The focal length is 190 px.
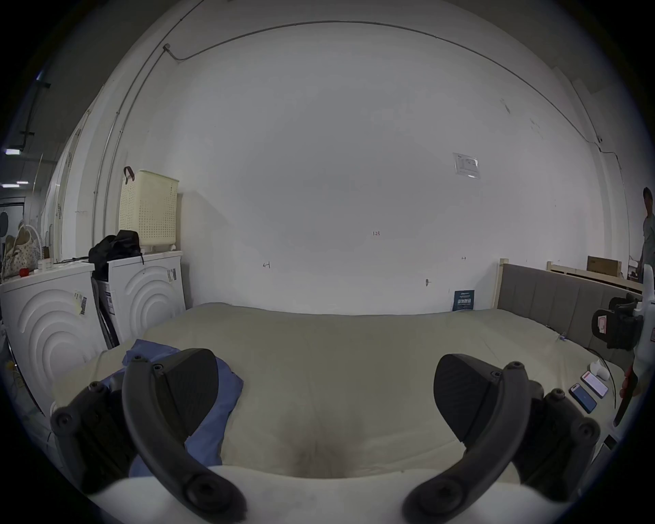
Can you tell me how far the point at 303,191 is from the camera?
41.99 inches

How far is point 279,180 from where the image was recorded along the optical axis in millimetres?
1064

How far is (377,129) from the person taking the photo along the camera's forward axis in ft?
3.282

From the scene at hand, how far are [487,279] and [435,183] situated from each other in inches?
30.14

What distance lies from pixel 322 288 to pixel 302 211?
0.459m

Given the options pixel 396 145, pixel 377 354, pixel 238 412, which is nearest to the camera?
pixel 238 412

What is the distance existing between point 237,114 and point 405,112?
1.168 m

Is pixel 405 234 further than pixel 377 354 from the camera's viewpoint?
Yes

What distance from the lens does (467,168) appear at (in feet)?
3.262

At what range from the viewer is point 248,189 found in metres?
1.079

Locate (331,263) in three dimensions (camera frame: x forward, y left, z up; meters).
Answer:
(1.101, -0.021, -0.004)

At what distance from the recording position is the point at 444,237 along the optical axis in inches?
41.62

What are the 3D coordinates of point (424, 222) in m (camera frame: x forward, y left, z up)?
(1.055, -0.581, 0.242)

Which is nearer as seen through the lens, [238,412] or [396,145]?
[238,412]

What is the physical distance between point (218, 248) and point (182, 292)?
1.282ft

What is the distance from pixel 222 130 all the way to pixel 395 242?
1.407 m

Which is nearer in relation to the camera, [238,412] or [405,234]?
[238,412]

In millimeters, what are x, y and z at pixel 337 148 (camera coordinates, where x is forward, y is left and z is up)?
(1028, -55, 681)

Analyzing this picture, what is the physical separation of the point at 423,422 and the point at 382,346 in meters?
0.386

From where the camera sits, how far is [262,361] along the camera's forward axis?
22.55 inches

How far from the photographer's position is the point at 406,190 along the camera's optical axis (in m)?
1.039

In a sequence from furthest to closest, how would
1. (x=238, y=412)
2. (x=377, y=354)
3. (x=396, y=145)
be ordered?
(x=396, y=145) > (x=377, y=354) > (x=238, y=412)

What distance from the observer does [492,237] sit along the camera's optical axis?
1.032m
